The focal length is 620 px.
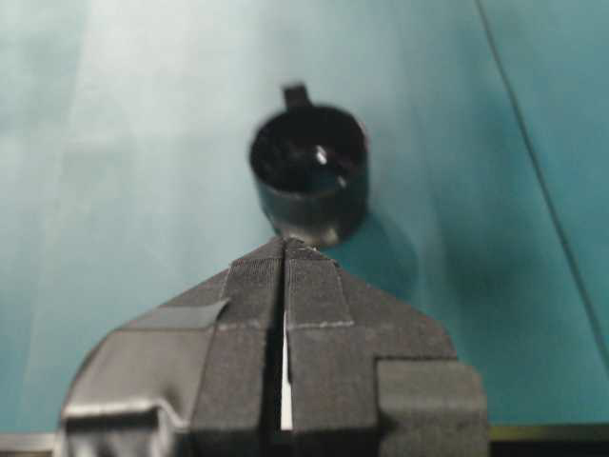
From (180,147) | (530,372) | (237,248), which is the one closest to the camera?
(530,372)

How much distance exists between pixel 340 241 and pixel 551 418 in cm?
15.3

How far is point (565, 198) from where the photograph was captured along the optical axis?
0.390m

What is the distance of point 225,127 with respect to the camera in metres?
0.452

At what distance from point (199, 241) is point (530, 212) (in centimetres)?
21.1

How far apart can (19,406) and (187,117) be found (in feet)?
0.746

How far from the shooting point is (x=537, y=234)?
0.378 m

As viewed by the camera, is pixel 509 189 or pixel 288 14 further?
pixel 288 14

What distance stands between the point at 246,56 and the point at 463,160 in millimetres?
192

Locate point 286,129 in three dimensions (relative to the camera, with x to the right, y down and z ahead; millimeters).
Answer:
(-8, -67, 381)

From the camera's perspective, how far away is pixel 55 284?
1.298ft

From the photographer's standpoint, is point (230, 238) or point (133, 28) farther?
point (133, 28)

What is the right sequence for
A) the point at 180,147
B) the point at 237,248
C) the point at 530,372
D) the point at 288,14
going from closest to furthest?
the point at 530,372 → the point at 237,248 → the point at 180,147 → the point at 288,14

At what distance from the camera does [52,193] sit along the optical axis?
435 mm

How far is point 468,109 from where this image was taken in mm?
437

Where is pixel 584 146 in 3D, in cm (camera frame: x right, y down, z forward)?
(18.8, -6.1, 41.0)

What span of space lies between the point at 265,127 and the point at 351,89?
11.8 cm

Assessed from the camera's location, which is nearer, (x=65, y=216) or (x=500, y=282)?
(x=500, y=282)

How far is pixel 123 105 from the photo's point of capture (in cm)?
47.4

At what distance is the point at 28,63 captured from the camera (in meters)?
0.511

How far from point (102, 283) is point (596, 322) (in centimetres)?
29.5

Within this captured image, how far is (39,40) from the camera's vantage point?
0.526m

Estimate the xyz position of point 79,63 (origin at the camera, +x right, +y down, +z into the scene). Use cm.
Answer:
(-18.1, -14.2, 50.5)
